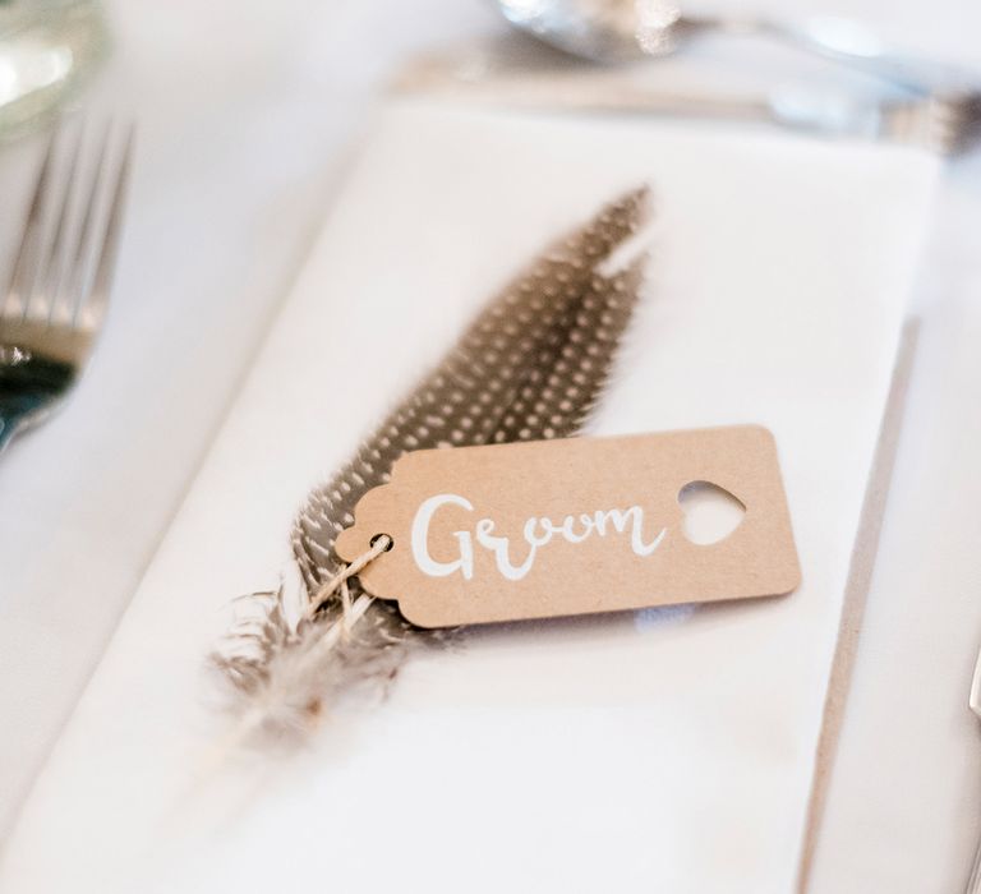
The actual length of the kraft place name tag at (x=574, y=525) is close to 0.080 m.
The distance from the spotted guinea fowl feather at (x=450, y=406) to the kraft place name tag at (x=574, y=525) is 0.039 m.
The spotted guinea fowl feather is roughly 0.033 m across.
distance from the white twine string at (x=345, y=588) to the fork tine at (x=109, y=240) is roughly 0.112 m
From the lens, the spotted guinea fowl feather is about 0.319 m away.
